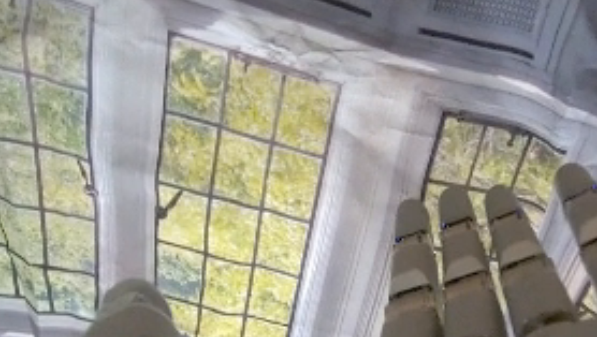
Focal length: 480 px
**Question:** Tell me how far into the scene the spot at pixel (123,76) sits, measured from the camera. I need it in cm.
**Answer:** 52.7 cm

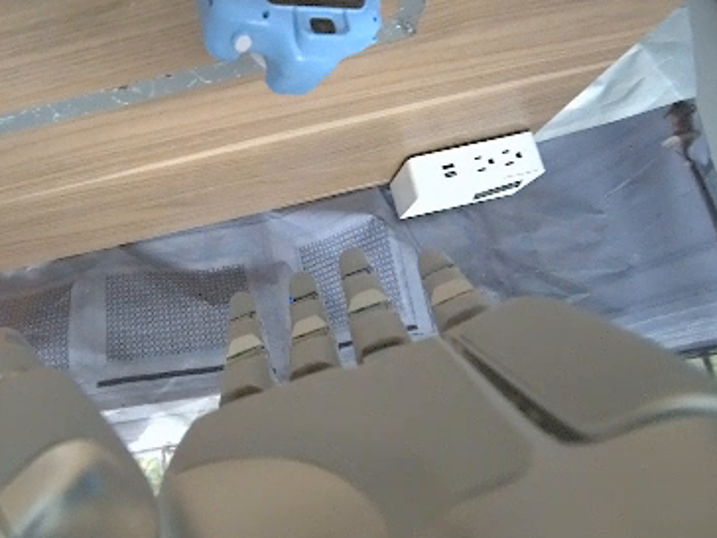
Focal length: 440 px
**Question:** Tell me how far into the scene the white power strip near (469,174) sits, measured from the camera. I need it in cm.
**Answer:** 51.2 cm

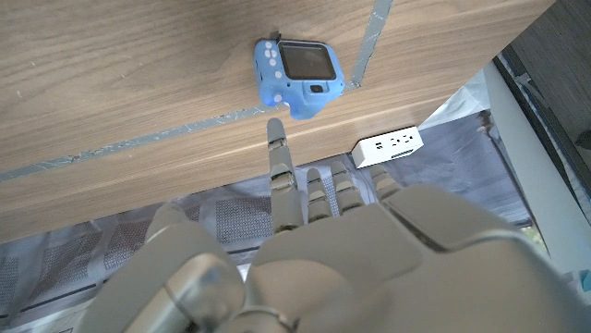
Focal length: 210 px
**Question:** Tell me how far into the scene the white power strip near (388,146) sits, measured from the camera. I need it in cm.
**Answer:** 46.6 cm

